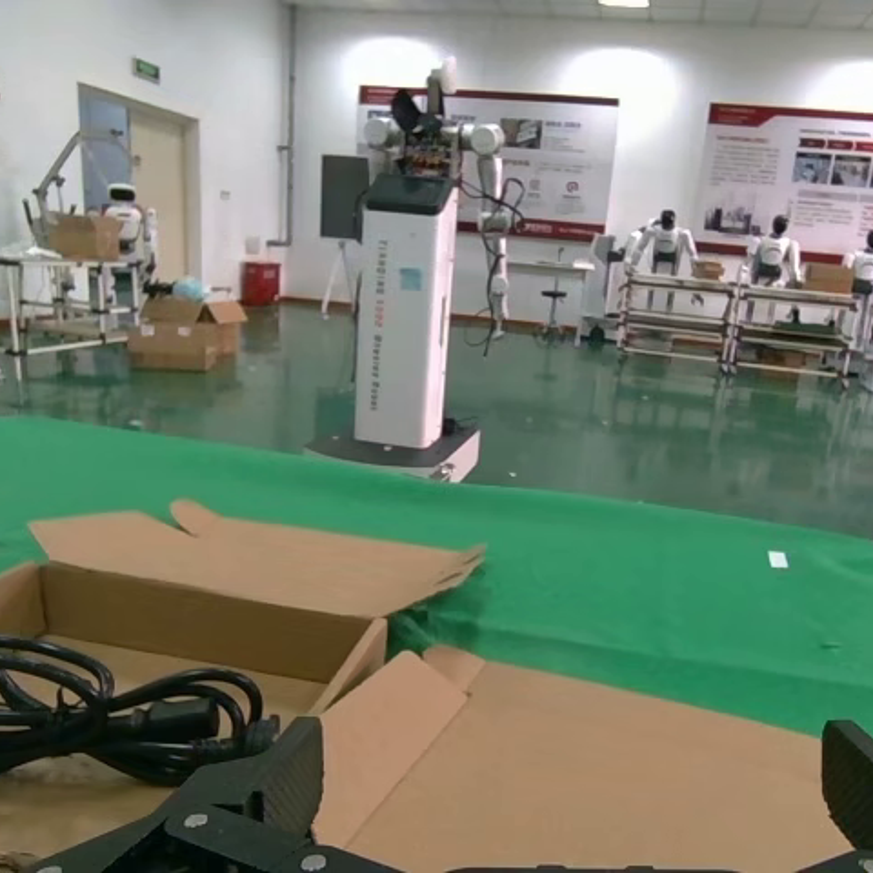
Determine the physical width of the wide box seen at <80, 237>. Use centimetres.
28.4 cm
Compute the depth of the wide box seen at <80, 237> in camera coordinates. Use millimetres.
4670 mm
